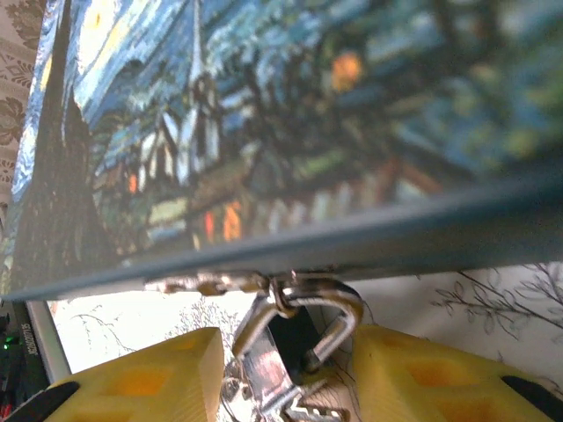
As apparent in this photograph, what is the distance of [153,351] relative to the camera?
0.076 m

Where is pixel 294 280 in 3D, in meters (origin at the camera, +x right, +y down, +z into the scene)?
(0.002, 0.014, 0.070)

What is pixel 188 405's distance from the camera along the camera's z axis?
6.3 centimetres

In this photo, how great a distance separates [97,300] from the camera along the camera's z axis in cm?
22.5

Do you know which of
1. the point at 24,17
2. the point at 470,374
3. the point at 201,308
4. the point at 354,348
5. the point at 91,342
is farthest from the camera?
the point at 24,17

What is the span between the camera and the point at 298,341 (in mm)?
97

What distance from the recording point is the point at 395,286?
9.8cm

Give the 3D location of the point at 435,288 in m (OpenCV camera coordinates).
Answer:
(0.040, 0.021, 0.091)

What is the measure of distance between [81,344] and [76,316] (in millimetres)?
24

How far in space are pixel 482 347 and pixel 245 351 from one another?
0.060 metres

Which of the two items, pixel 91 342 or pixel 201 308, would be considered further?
pixel 91 342

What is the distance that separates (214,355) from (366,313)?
46mm

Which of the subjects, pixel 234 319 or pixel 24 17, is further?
pixel 24 17

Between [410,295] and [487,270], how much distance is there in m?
0.021

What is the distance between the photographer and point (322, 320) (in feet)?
0.363

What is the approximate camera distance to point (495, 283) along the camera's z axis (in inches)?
3.22

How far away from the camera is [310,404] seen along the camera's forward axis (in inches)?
4.21
